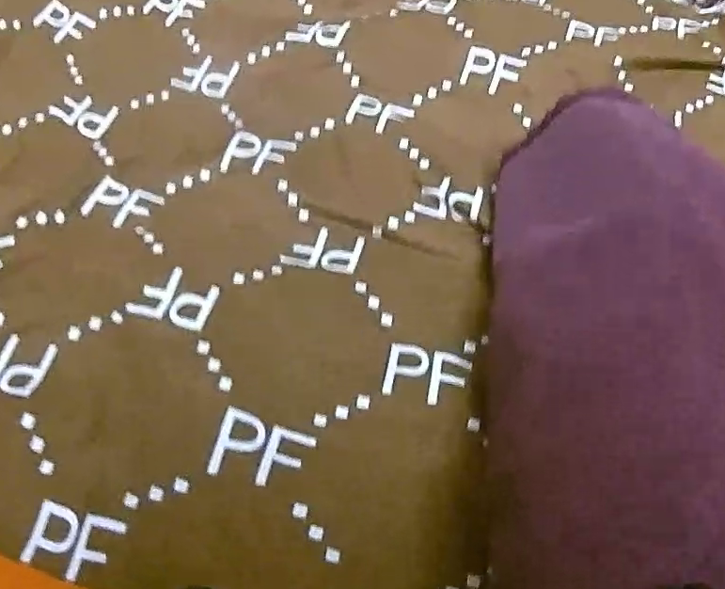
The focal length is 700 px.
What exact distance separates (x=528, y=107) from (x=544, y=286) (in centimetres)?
15.6

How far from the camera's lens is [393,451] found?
0.235m

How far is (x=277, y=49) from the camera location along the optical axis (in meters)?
0.390

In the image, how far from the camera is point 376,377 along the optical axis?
0.849 feet

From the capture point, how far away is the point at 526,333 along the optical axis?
238mm

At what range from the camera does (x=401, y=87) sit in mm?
377

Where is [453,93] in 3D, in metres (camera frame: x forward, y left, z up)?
(0.372, -0.047, 0.111)

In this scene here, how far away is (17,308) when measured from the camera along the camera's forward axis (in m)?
0.254

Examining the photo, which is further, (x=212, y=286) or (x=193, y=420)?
(x=212, y=286)

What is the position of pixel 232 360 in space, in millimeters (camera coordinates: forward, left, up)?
(253, 48, -23)

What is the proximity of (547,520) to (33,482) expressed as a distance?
163 millimetres

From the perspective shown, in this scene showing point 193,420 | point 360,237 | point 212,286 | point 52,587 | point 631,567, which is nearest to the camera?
point 631,567

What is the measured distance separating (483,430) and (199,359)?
0.107 meters

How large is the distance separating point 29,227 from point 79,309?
2.28 inches

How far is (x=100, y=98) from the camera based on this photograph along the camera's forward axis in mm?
356

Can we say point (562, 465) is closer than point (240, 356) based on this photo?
Yes

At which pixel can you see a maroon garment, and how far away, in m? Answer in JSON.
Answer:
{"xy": [704, 385], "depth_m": 0.200}

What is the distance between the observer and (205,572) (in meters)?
0.193
